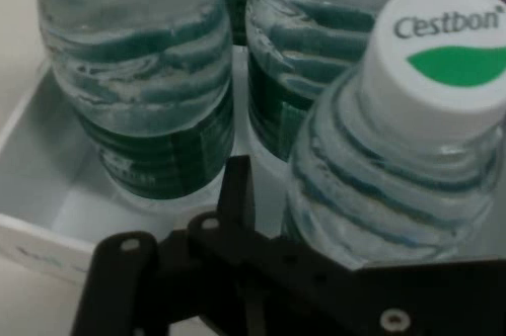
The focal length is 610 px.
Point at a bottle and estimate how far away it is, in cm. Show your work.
Pixel: (395, 161)
Endpoints: (318, 99), (501, 153)
Apparent size = √((501 − 318)² + (153 − 99)²) = 191 px
Physical size ≈ 4.7 cm
Depth = focal length × physical size ÷ apparent size = 610 × 4.7 ÷ 191 = 15.0 cm
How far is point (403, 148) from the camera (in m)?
0.134
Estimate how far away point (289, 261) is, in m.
0.115
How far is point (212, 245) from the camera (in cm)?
12.5
